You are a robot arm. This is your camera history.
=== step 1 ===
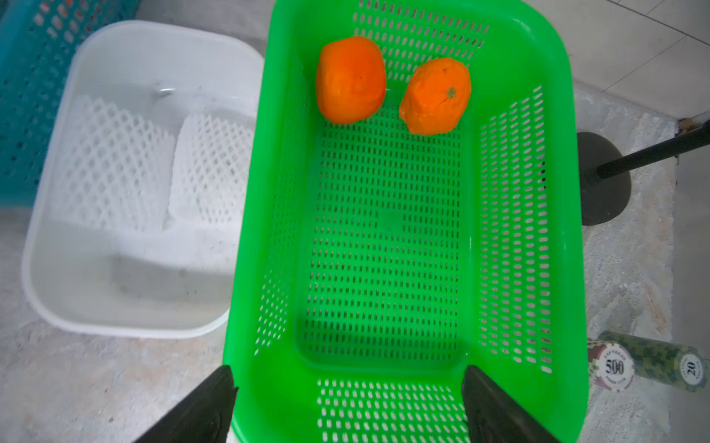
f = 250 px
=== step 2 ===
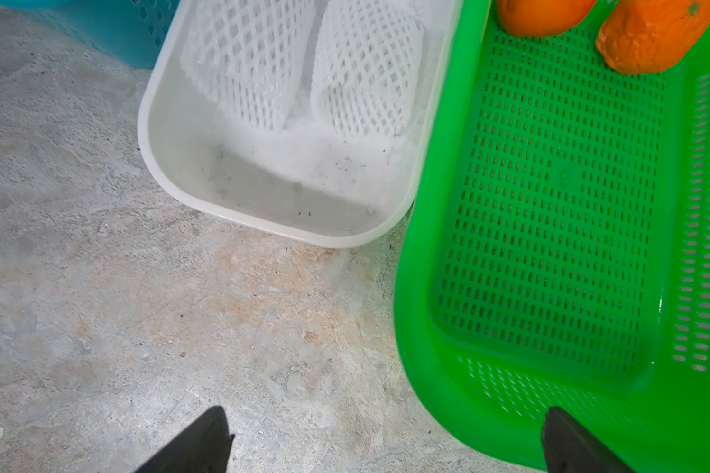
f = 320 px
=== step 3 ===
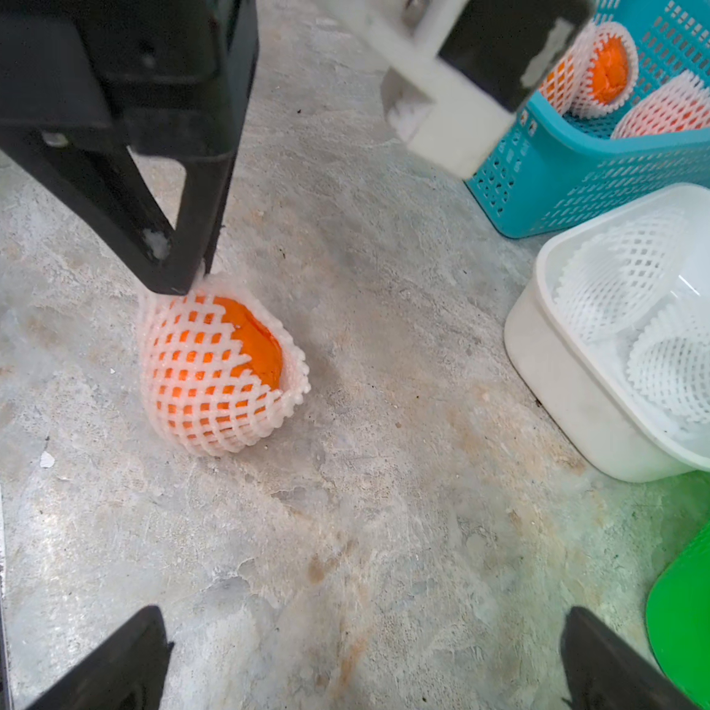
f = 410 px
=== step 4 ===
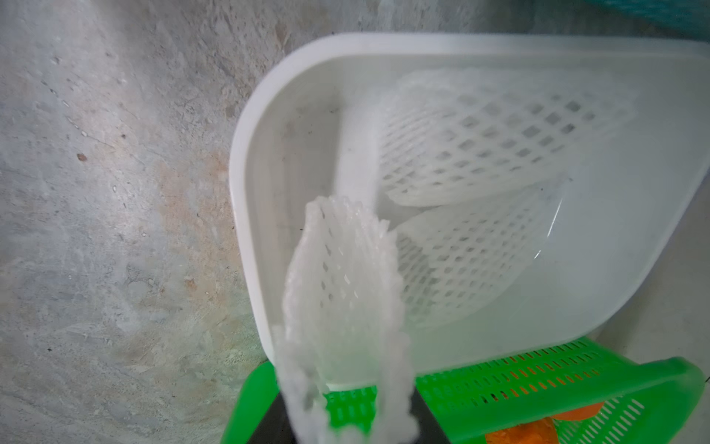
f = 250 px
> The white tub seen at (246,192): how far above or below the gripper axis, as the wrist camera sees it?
Go 2.3 inches up.
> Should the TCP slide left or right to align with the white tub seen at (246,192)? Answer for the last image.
That's left.
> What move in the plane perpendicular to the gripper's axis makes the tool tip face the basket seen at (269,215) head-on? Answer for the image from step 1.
Approximately 2.2 inches left and 0.7 inches up.
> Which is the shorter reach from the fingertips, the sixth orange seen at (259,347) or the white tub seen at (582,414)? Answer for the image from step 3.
Looks like the sixth orange.
